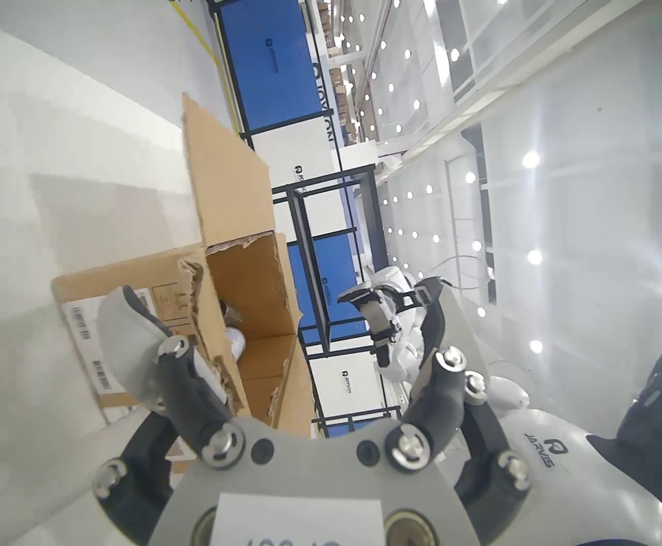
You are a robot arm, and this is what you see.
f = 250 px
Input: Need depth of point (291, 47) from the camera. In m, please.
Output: Approximately 2.69m
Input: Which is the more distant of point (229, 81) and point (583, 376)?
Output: Point (583, 376)
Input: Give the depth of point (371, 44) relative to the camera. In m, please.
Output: Approximately 4.37m
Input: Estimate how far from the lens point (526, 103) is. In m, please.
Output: Approximately 3.52m
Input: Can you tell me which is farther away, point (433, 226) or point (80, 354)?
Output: Point (433, 226)
